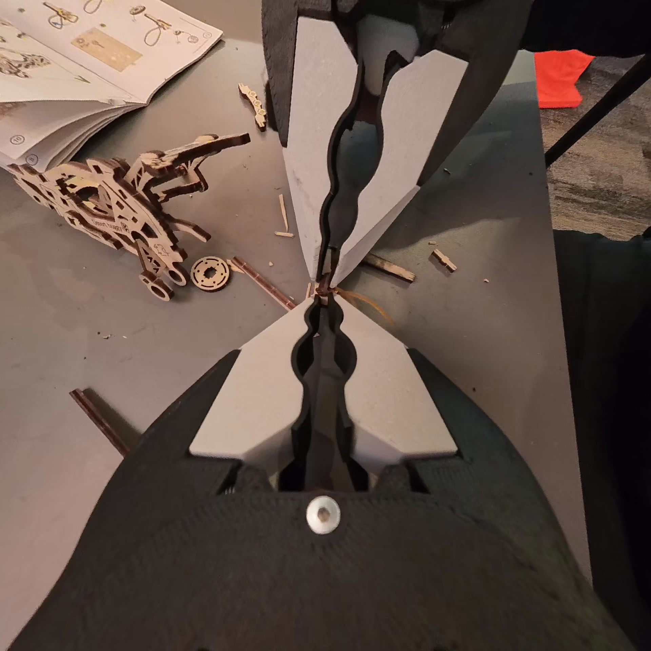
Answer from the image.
Give the 3D distance separating the surface at <133, 333> and the surface at <104, 465>. I need it in inches. Format: JSON
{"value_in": 2.5}
In this picture, how far from the camera is the surface at <104, 465>, in inches? Format: JSON
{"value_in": 5.0}
How much distance separates the camera from the surface at <200, 609>, in inches? Format: JSON
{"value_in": 1.5}
Of the two, the surface at <363, 446> and the surface at <620, 278>, which one is farther back? Format: JSON
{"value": "surface at <620, 278>"}
